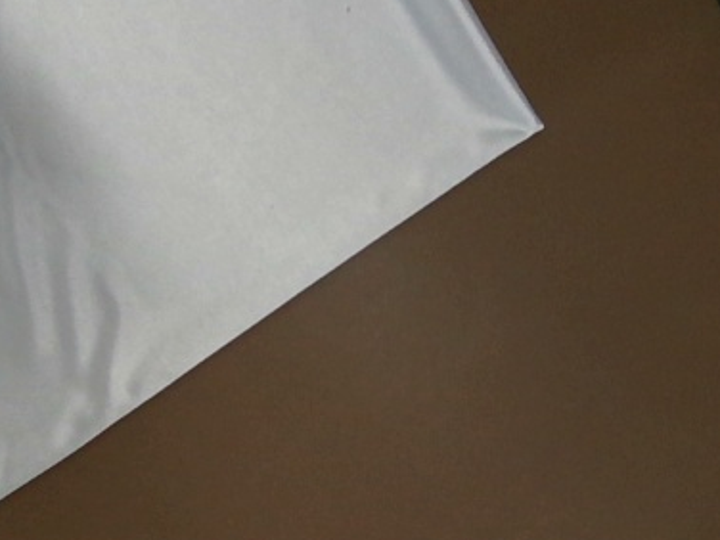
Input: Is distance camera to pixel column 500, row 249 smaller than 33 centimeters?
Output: no
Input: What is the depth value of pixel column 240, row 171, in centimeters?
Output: roughly 53.2 centimeters
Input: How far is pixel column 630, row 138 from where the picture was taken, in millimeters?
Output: roughly 598 millimeters
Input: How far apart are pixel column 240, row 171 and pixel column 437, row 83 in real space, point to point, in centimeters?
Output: roughly 15.9 centimeters
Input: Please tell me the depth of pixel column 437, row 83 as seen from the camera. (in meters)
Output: roughly 0.556 meters
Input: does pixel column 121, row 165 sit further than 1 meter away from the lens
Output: no
